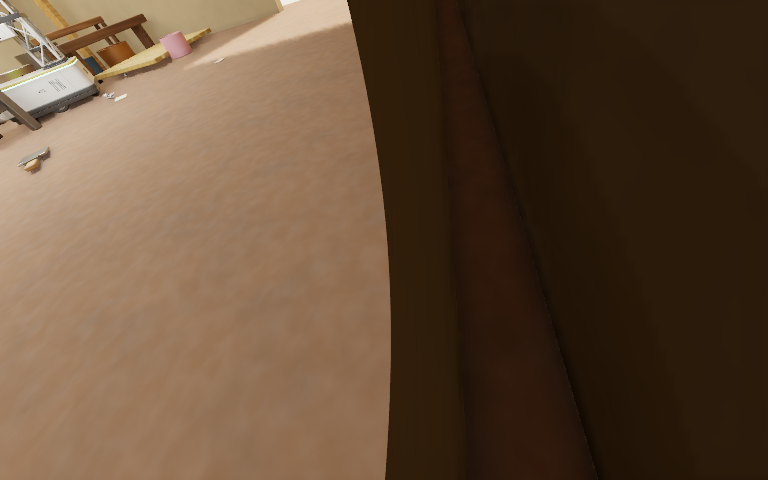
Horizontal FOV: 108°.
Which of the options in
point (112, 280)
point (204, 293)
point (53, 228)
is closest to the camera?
point (204, 293)

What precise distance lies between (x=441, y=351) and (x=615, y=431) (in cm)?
30.8

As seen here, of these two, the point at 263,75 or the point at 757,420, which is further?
the point at 263,75

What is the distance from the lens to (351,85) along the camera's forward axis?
4.008 feet

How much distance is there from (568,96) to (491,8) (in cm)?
54.9

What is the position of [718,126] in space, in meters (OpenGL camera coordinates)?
(0.159, 0.054, -0.135)

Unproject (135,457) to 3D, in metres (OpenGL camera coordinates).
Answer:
(-0.366, -0.321, -0.418)

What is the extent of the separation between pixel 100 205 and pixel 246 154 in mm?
560

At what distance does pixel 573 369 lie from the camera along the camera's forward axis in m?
0.338

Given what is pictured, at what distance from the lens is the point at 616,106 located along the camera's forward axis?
0.213 metres

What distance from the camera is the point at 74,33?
3.444 metres

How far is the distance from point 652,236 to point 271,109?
1.395 meters

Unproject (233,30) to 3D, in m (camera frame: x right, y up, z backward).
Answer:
(-1.778, 2.475, -3.352)

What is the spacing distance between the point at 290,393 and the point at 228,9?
15.131ft

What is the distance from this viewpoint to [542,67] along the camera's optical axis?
0.363 meters

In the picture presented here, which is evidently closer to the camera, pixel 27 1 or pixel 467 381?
pixel 467 381

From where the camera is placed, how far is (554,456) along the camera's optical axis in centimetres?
31.3

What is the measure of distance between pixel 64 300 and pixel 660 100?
1.124m

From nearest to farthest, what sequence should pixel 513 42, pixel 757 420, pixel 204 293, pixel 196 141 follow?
1. pixel 757 420
2. pixel 513 42
3. pixel 204 293
4. pixel 196 141

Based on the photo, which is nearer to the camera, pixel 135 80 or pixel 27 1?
pixel 135 80

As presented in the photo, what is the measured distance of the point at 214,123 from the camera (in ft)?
4.323

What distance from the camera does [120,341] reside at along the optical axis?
57.4 centimetres

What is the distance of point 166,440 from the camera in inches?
16.68
